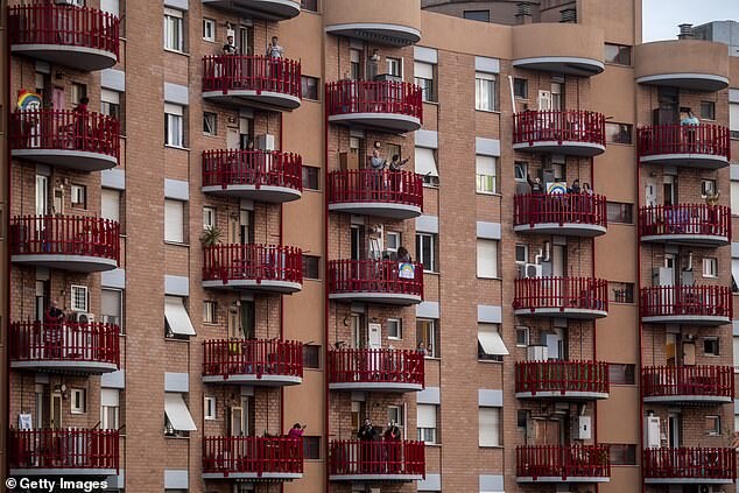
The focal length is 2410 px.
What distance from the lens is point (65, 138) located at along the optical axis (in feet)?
250

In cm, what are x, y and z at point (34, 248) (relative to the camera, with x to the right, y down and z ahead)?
(-1053, 7, 7562)

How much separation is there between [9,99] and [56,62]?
8.00 ft

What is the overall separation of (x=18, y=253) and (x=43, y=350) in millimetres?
3147

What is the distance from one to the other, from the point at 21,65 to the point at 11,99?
4.17ft

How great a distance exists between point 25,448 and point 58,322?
410cm

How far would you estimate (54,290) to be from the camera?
7725 centimetres

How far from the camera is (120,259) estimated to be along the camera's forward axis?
3137 inches

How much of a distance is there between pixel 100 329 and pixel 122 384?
337 centimetres

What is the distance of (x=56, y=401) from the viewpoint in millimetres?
77062

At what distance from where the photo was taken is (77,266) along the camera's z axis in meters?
76.8

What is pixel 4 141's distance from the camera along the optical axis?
249 feet

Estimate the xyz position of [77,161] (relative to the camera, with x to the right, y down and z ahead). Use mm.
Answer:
(-9316, -2715, 76812)

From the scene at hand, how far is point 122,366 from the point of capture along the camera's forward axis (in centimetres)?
7931

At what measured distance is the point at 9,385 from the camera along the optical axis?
75.3 meters

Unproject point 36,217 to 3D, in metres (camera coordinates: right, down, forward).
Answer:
(-10.50, -0.92, 75.94)

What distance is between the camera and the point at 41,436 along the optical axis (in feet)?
246

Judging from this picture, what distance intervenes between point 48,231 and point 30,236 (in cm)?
56
